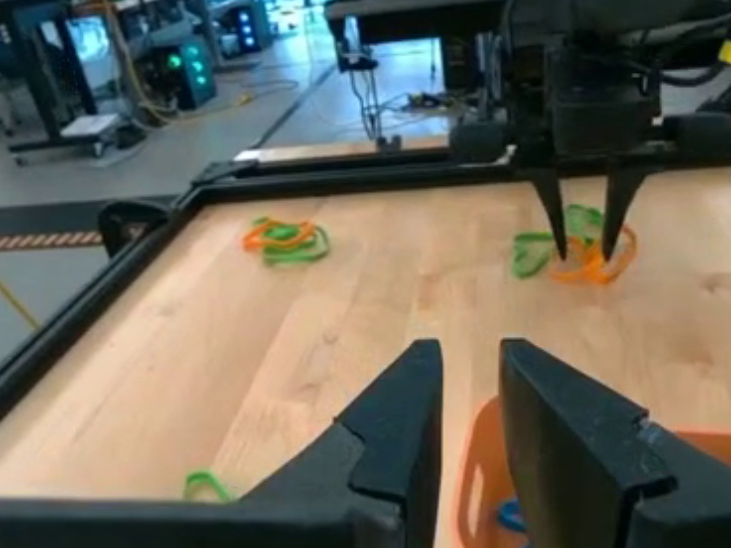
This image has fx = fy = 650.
Judge whether the point at column 128, row 257 lies more than 100 centimetres away from the camera.
no
Which is the closer of the two, the point at column 126, row 130 or the point at column 159, row 213?
the point at column 159, row 213
please estimate depth for the point at column 279, row 40
529.1 centimetres
How much distance separates the camera from the point at column 18, row 88?
437.7 centimetres
Is it the point at column 479, row 419 or the point at column 690, row 203 that's closer to the camera?
the point at column 479, row 419
